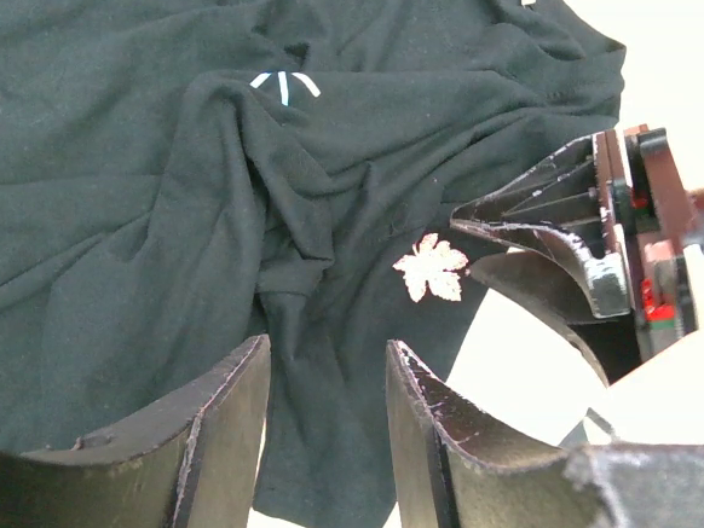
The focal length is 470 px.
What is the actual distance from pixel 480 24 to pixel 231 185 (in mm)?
197

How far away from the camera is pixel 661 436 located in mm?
106

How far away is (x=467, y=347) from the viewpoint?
11.51 inches

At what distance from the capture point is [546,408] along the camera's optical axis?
30.9cm

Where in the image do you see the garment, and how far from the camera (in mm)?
(115, 158), 230 mm

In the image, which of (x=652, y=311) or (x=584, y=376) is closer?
(x=652, y=311)

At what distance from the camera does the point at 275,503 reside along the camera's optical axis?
244 millimetres

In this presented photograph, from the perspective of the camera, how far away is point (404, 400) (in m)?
0.098

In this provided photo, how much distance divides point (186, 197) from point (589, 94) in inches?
10.00

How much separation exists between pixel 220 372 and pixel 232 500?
28mm

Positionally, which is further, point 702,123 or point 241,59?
point 702,123

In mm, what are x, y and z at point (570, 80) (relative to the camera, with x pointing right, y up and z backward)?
(142, 119, -305)

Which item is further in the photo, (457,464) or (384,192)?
(384,192)

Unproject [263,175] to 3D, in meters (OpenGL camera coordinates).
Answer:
(-0.041, 0.041, -0.219)

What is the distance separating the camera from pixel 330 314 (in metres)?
0.260

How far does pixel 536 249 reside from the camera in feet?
0.641

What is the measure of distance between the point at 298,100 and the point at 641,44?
26.9 centimetres

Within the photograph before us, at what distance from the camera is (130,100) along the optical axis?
0.235 metres

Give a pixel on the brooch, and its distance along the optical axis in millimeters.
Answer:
(432,268), 282 millimeters
